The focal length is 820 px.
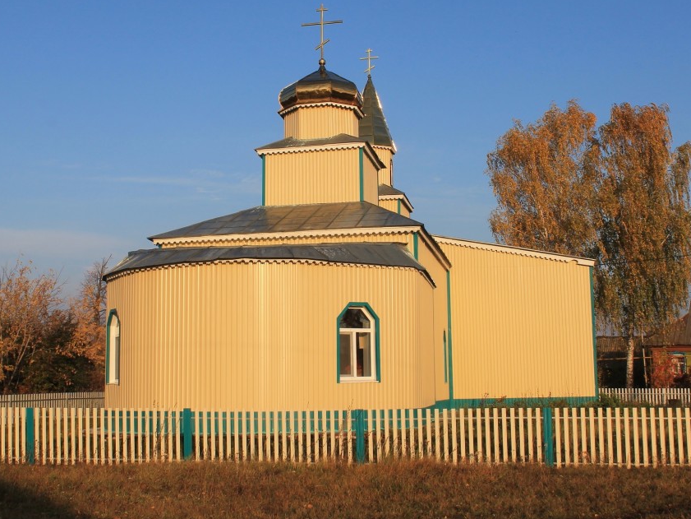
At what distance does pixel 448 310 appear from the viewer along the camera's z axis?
1926 centimetres

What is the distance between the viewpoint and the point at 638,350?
36.7m

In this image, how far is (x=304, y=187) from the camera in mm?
19075

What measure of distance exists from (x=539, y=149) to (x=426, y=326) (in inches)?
728

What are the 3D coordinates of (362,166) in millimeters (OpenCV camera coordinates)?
(396, -2141, 18805)

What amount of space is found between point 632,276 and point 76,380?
2053 centimetres

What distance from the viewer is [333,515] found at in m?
8.36

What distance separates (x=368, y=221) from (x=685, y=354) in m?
22.5

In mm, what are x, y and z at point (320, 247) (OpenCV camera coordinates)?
(-442, -207, 14602)

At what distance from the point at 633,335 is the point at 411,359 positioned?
64.3 feet

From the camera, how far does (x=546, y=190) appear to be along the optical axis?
3257cm

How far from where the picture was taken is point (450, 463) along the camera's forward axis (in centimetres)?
1113

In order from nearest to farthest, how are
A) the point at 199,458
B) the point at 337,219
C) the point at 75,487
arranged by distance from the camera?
the point at 75,487, the point at 199,458, the point at 337,219

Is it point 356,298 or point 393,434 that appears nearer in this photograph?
point 393,434

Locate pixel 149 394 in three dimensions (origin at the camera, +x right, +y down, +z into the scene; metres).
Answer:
(-3.37, 2.32, 14.00)

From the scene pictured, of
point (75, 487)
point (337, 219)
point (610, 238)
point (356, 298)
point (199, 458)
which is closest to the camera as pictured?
point (75, 487)

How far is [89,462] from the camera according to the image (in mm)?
11746

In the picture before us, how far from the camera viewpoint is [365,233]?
53.2 ft

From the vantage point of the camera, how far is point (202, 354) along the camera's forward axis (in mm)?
13723

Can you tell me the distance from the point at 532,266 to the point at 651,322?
13519 mm

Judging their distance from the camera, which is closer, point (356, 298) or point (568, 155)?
point (356, 298)

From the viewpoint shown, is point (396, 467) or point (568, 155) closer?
point (396, 467)

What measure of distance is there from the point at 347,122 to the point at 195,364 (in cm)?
833
